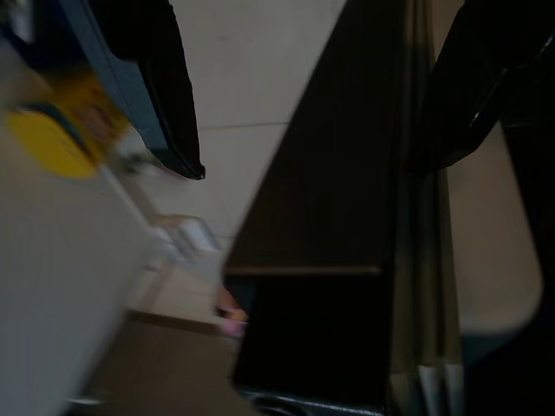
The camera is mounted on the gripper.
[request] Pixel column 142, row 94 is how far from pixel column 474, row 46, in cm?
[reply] 6.7 centimeters
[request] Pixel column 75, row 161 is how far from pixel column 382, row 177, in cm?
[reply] 92.6 centimeters
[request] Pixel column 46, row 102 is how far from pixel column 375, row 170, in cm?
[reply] 93.8 centimeters
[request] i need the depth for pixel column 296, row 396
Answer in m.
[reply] 0.072 meters
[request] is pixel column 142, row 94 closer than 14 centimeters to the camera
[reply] yep
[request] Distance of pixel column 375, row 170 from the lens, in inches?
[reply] 3.9 inches
